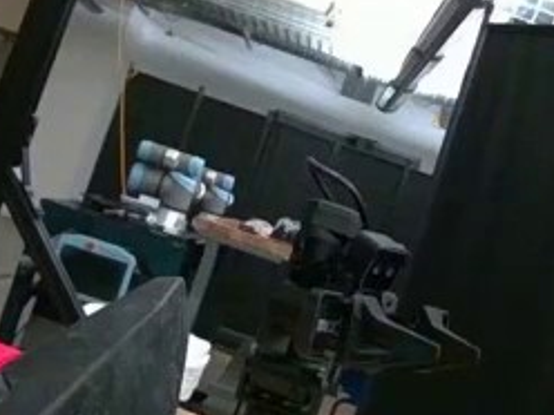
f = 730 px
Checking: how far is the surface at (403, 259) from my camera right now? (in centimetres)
approx. 66.1 centimetres
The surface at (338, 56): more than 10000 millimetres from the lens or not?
nope
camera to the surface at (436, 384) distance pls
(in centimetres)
approx. 159.3 centimetres
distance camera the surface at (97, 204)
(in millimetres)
approx. 3088 millimetres
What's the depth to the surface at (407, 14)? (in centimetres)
approx. 430.6 centimetres
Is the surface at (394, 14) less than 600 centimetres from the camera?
yep
